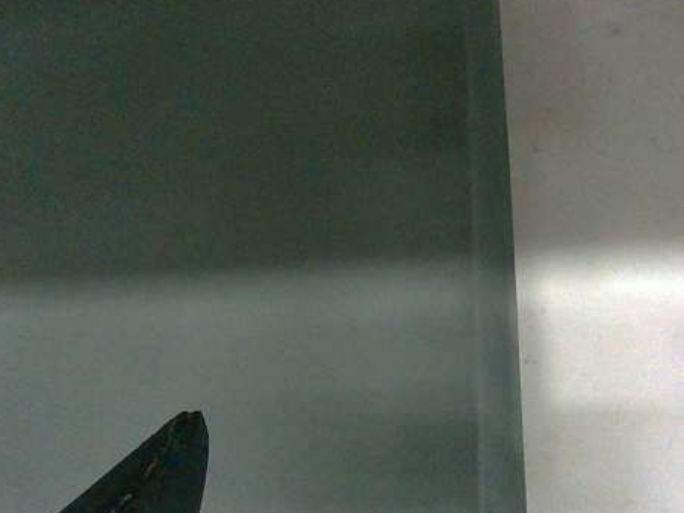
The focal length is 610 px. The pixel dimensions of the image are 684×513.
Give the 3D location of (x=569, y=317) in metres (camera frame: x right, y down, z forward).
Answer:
(0.059, 0.016, 0.152)

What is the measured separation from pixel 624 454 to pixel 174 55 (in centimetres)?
18.1

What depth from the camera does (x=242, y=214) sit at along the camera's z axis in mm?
179

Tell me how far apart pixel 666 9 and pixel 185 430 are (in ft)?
0.563

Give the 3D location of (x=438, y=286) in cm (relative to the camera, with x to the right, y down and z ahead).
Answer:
(2.5, 0.8, 15.7)

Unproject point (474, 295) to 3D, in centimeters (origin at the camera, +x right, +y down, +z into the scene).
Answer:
(3.3, 1.0, 15.0)

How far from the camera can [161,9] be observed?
216 millimetres

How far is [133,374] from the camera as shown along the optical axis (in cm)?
16.9

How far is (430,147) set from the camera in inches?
6.71

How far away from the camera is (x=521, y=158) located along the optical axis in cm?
16.4

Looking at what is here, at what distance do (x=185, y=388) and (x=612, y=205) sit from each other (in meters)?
0.122

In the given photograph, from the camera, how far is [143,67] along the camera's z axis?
209 millimetres

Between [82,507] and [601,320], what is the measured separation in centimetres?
12.6

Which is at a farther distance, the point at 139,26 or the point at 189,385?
the point at 139,26

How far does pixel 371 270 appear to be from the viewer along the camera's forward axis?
16.5 centimetres

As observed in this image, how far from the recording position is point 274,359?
161mm

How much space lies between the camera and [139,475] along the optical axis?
8.2 cm

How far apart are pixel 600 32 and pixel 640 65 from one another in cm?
1.6

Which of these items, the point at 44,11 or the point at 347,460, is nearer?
the point at 347,460

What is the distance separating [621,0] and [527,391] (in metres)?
0.118
